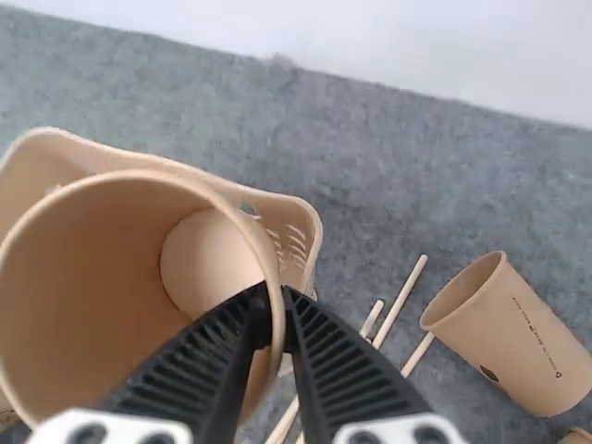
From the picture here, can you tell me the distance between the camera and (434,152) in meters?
0.36

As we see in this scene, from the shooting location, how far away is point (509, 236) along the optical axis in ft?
1.09

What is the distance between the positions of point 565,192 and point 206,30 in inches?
13.68

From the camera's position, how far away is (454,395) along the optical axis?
29.3cm

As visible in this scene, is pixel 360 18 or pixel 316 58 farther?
pixel 316 58

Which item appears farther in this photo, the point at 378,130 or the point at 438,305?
the point at 378,130

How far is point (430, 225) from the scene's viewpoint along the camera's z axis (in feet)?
1.11

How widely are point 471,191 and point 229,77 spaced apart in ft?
0.80

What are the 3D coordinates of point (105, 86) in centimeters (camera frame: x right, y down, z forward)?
(-19.0, -13.0, 40.0)

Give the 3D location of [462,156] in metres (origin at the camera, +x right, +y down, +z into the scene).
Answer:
(0.135, -0.057, 0.360)

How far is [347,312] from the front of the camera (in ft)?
1.03

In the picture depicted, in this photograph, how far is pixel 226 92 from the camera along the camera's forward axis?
392 millimetres

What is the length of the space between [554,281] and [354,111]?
215 mm

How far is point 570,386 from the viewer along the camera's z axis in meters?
0.24

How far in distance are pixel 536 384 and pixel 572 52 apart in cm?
23.9

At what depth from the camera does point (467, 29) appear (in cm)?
31.6

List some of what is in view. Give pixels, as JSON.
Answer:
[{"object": "held cup", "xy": [111, 277]}]

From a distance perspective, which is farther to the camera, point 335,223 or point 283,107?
point 283,107
